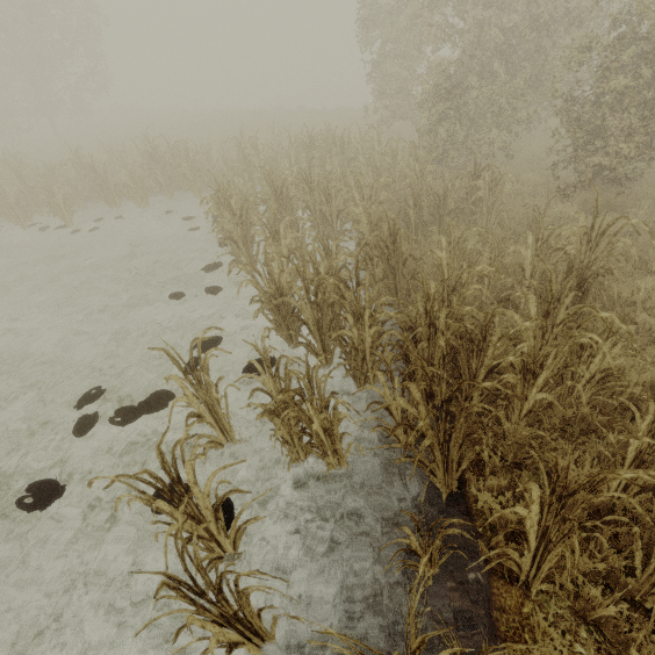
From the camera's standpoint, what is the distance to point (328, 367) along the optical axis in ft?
18.9

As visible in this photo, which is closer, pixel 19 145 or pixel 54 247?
pixel 54 247

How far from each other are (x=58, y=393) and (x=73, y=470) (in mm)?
1857

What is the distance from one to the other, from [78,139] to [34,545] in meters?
29.8

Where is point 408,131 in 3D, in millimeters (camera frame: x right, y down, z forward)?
(3394, -8274, 15352)

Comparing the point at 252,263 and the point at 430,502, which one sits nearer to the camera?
the point at 430,502

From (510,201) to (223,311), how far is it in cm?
697

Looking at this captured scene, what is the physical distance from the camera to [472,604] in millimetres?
3279

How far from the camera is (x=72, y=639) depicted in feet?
12.0

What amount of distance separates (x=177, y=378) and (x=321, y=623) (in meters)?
2.61

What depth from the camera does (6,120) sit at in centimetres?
2222

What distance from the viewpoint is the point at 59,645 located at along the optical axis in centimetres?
363

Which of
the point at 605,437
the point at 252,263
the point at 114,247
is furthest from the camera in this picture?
the point at 114,247

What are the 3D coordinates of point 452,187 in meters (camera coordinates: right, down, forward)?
(2.87, -3.24, 8.46)

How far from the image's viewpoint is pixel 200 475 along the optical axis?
189 inches

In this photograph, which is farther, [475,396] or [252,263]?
[252,263]

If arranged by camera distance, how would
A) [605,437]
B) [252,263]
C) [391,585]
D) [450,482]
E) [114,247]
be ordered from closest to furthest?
1. [391,585]
2. [450,482]
3. [605,437]
4. [252,263]
5. [114,247]

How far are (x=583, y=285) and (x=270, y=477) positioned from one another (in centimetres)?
478

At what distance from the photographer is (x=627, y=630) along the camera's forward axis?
2809mm

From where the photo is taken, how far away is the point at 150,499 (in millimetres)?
3031

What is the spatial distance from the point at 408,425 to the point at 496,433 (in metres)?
1.40

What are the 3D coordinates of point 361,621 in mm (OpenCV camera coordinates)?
(295, 2538, 3337)
